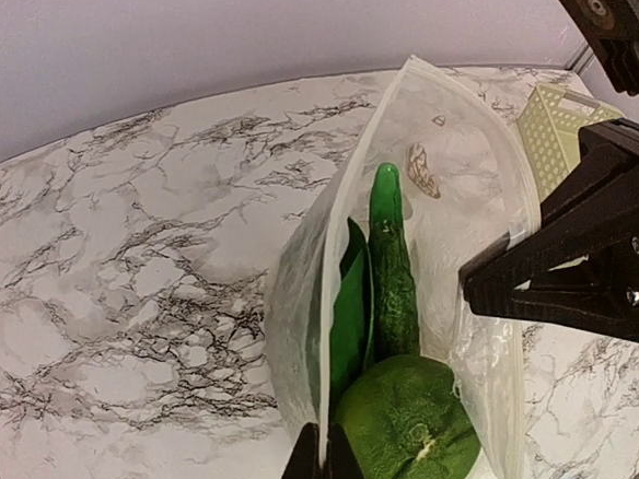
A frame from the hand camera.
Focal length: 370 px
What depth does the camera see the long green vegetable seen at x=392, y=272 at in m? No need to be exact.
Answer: 0.16 m
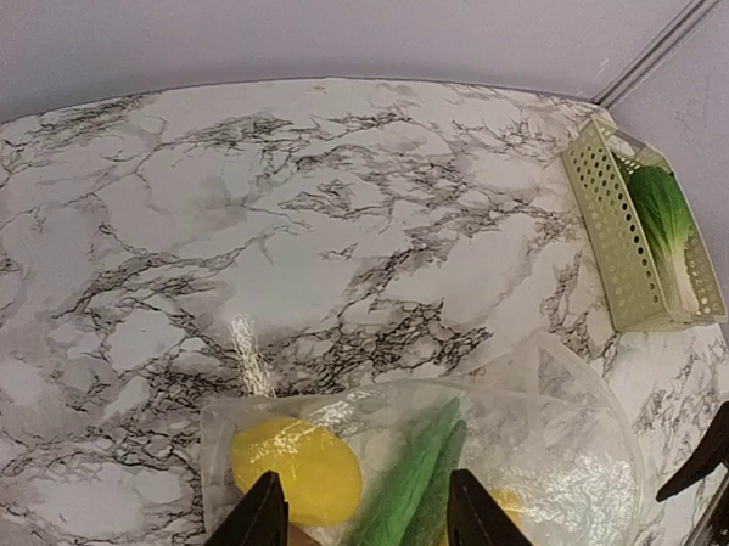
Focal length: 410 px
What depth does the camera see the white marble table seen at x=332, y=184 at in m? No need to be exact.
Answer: 0.37 m
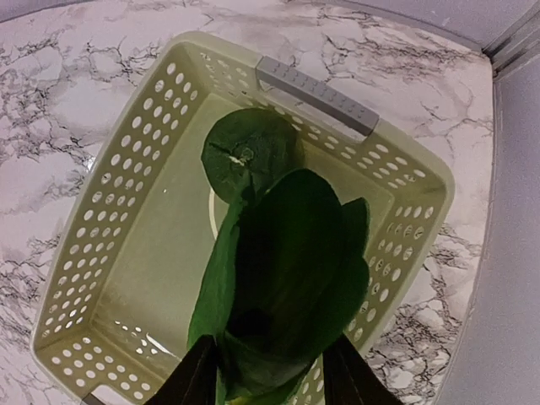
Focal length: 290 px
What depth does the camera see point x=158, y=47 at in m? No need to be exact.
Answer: 0.26 m
